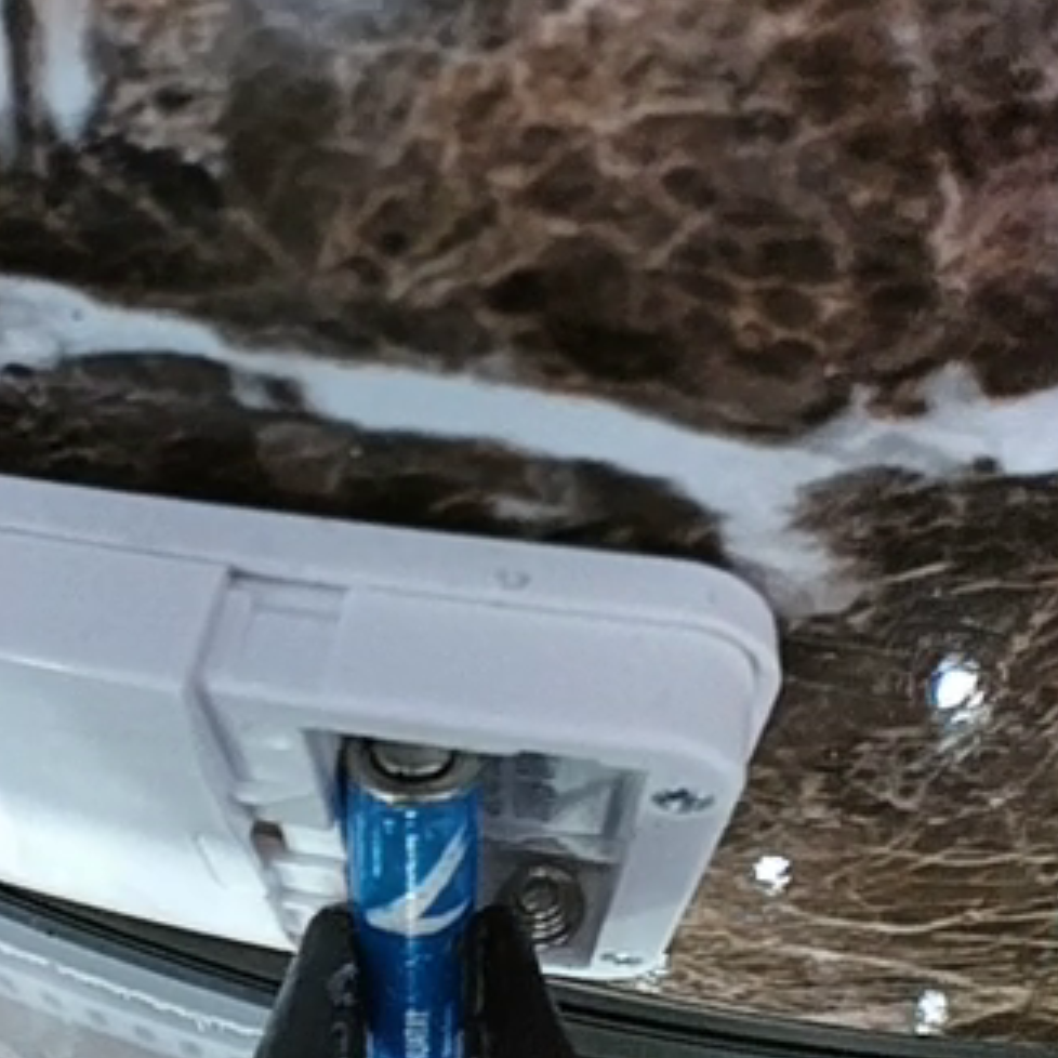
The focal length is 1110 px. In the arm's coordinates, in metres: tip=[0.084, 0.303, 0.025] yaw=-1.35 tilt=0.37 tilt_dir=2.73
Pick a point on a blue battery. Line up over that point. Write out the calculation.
Blue battery: at (407, 900)
Spot straight below the gripper: (411, 952)
Offset right in the picture ≈ 0.000 m
Offset up in the picture ≈ 0.022 m
Picture right, in the arm's axes = (cos(yaw), sin(yaw)) = (cos(-1.35), sin(-1.35)) = (0.219, -0.976)
Picture up, in the arm's axes = (-sin(yaw), cos(yaw)) = (0.976, 0.219)
Move = offset right * picture right + offset up * picture up = 0.000 * (0.219, -0.976) + 0.022 * (0.976, 0.219) = (0.021, 0.005) m
New position = tip + move = (0.084, 0.303) + (0.021, 0.005) = (0.105, 0.308) m
Length of the move = sqrt(0.021^2 + 0.005^2) = 0.022 m
Lined up before moving (within 0.02 m)? 0.022 >= 0.02, so no
